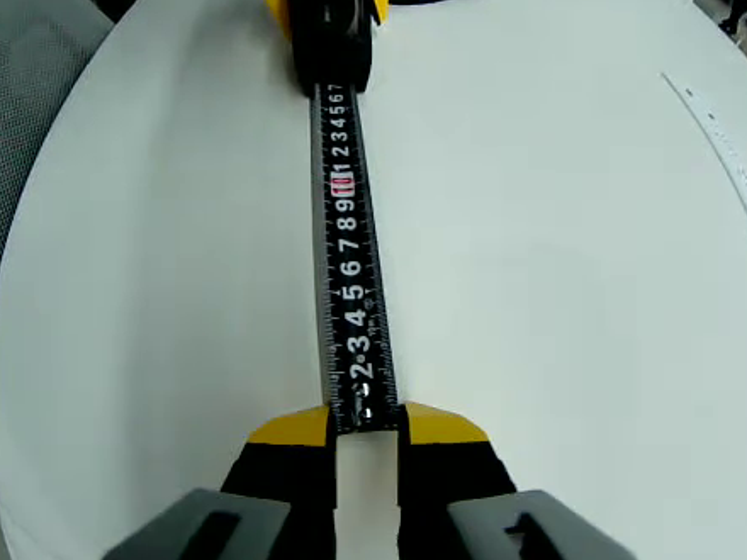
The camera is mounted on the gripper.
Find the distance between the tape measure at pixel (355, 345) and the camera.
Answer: Close to 11.9 cm.
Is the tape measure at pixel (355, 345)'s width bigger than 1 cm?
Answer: yes
